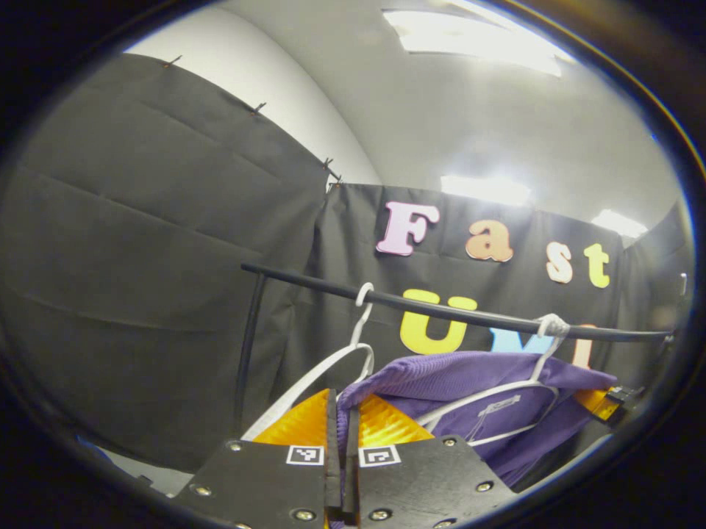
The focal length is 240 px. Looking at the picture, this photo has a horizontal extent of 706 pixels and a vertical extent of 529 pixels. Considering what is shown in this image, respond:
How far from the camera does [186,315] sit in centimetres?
65.3

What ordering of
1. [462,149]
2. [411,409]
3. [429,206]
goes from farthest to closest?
1. [462,149]
2. [429,206]
3. [411,409]

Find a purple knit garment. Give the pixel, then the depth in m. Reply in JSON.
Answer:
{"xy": [474, 378], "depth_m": 0.150}

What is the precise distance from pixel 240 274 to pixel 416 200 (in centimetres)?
97.0

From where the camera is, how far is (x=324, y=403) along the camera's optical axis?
4.05 inches

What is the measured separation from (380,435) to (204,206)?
927 millimetres

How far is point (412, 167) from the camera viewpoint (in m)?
2.440

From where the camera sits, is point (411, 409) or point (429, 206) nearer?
point (411, 409)

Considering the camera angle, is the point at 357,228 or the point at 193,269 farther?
the point at 357,228

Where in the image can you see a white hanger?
(510,389)

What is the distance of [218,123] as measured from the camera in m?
0.711

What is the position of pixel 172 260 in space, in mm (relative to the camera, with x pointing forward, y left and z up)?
(618, 602, 17)

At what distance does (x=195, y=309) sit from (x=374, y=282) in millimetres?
766

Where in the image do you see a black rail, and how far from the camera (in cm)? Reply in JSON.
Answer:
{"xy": [452, 312], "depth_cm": 27.5}

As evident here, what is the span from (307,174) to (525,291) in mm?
1323

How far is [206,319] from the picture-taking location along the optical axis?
725mm

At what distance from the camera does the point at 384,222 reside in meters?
1.191

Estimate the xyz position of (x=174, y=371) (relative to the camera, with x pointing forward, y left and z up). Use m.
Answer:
(0.573, 0.626, -0.437)

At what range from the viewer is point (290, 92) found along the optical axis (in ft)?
3.588

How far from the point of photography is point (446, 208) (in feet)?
3.711
